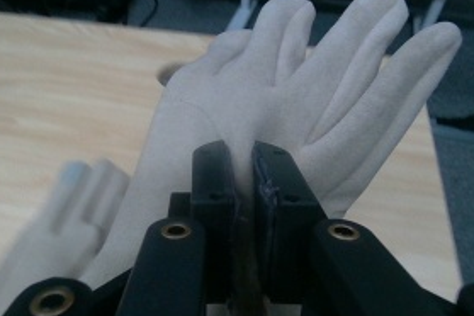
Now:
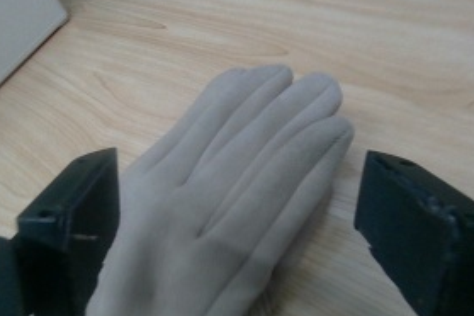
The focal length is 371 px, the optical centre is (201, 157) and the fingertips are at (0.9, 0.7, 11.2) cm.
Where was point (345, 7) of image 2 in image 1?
[142, 104]
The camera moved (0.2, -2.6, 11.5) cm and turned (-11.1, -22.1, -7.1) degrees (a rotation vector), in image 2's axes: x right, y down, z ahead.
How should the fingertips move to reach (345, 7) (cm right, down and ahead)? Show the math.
Same point in image 1: (142, 104)
Lens distortion: small
Corrected for the turn = (142, 104) rotated by (11.1, 22.1, 7.1) degrees = (300, 27)
Disparity in x = 300 - 345 = -45 px
Pixels from centre = 300 - 201 = 99 px
Depth = (focal length * move right - pixels from centre * move ahead) / disparity = (371 * 0.2 - 99 * 11.5) / (-45) = (74.2 - 1138.5) / (-45) = -1064.3 / (-45) = 23.7 cm
Right of the camera = (x - centre x) * depth / focal length = (345 - 201) * 23.7 / 371 = 9.2 cm
Down from the camera = (y - centre y) * depth / focal length = (7 - 157) * 23.7 / 371 = -9.6 cm
From the fingertips = (right, down, depth) - fingertips = (9.2, -9.6, 23.7) - (0.9, 0.7, 11.2) = (8.3, -10.3, 12.5) cm
Between the fingers? no
